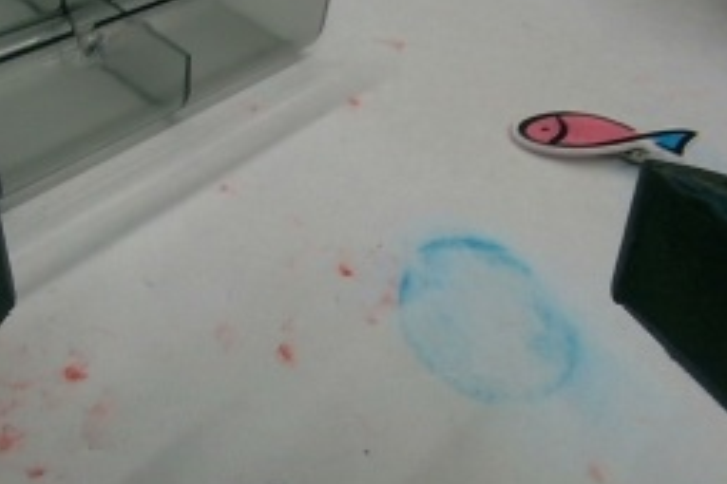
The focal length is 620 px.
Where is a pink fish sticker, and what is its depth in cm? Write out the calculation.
Location: (560, 132)
Endpoints: (511, 131), (691, 138)
Apparent span = sqrt((691 - 511)^2 + (138 - 131)^2) = 180 px
Real span ≈ 5.9 cm
Distance = focal length * real span / apparent span = 620 * 5.9 / 180 = 20.3 cm
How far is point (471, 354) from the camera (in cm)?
14.8
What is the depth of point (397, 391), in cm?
13.9
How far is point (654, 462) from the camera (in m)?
0.135
